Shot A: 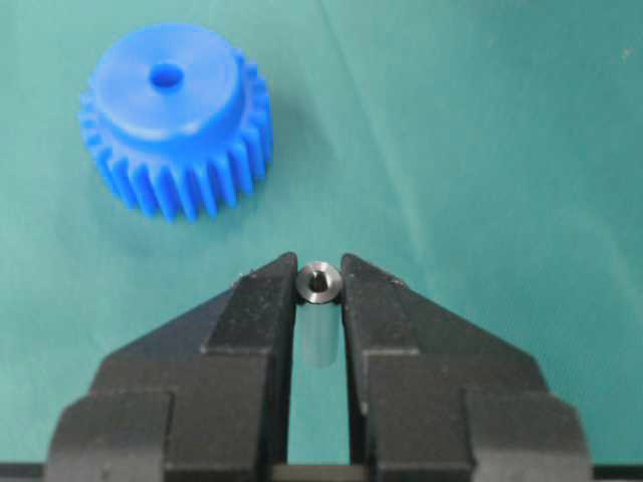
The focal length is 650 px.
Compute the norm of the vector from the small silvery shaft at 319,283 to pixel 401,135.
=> 16.0 cm
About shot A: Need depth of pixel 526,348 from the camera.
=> 25.1 cm
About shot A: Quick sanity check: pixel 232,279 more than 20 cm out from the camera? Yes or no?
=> Yes
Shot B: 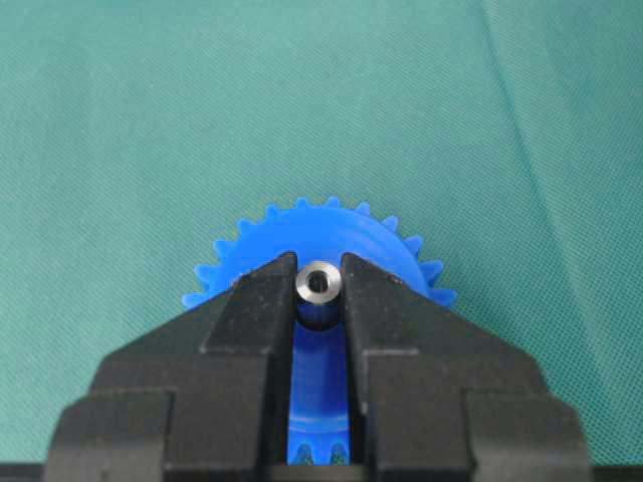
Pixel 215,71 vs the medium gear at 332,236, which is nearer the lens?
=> The medium gear at 332,236
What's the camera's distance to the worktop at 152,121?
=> 24.3 cm
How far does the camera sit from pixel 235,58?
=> 25.4 cm
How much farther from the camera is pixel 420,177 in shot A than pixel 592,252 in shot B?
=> 6.9 cm
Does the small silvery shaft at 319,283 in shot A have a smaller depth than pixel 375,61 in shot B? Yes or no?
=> Yes
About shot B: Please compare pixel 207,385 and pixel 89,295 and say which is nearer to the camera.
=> Pixel 207,385
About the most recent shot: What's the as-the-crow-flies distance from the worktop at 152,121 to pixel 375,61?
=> 8.8 cm
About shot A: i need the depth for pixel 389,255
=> 27.1 cm
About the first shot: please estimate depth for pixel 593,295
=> 26.2 cm
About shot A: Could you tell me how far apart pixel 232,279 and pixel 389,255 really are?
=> 6.5 cm
